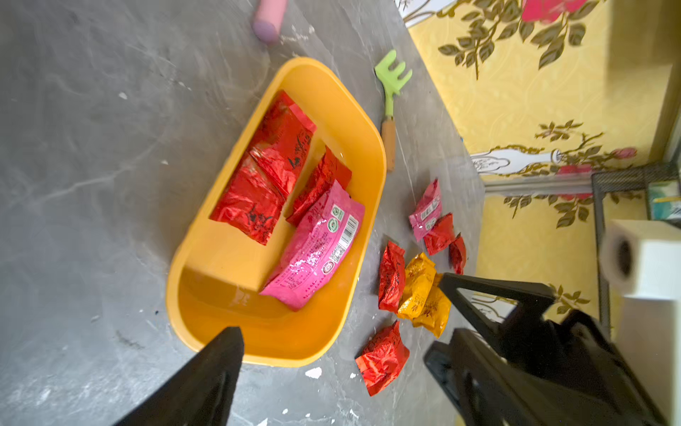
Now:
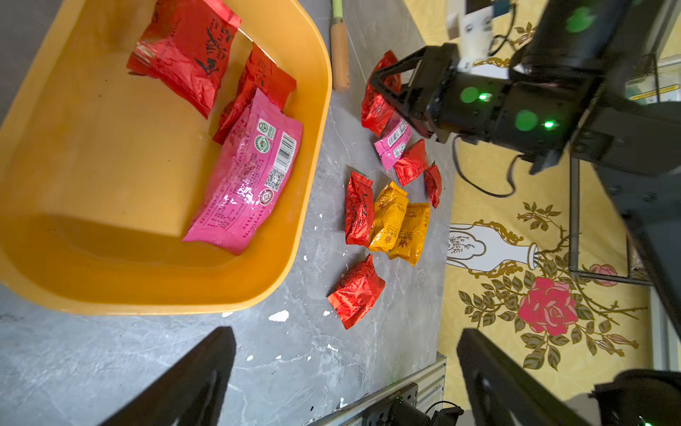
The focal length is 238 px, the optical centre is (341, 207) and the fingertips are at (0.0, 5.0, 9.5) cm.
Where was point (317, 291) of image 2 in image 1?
[347, 352]
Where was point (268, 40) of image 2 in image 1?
[336, 141]
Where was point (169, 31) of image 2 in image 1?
[274, 139]
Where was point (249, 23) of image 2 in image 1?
[323, 129]
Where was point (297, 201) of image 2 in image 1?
[350, 270]
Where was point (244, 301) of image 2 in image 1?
[298, 359]
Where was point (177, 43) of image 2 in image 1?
[279, 147]
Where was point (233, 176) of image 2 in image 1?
[307, 249]
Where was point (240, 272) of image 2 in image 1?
[295, 328]
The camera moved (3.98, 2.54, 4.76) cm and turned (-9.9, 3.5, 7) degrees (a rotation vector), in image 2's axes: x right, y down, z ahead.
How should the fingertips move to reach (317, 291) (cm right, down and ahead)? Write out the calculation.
Same point in image 1: (347, 352)
Lens distortion: small
With the camera's turn undone = (347, 352) rotated by (9.9, -3.5, -7) degrees = (346, 300)
Parallax in x = 346 - 317 = 29 px
Pixels from centre = 346 - 341 = 5 px
Depth = (focal length · move right - pixels from centre · move ahead) / parallax = (238 · 3.98 - 5 · 4.76) / 29 = (947.24 - 23.8) / 29 = 923.44 / 29 = 31.8 cm
Right of the camera ≈ -3.3 cm
Down from the camera ≈ 10.5 cm
From the fingertips = (right, down, depth) - fingertips = (-3.3, 10.5, 31.8) - (0.0, 5.0, 9.5) = (-3.3, 5.5, 22.3) cm
Between the fingers? no
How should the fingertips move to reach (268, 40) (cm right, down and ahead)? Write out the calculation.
Same point in image 1: (336, 141)
Lens distortion: small, but non-square pixels can throw off triangulation
Estimated depth ≈ 24.3 cm
Right of the camera ≈ -7.5 cm
Down from the camera ≈ -15.9 cm
From the fingertips = (right, down, depth) - fingertips = (-7.5, -15.9, 24.3) - (0.0, 5.0, 9.5) = (-7.5, -20.9, 14.8) cm
Between the fingers? no
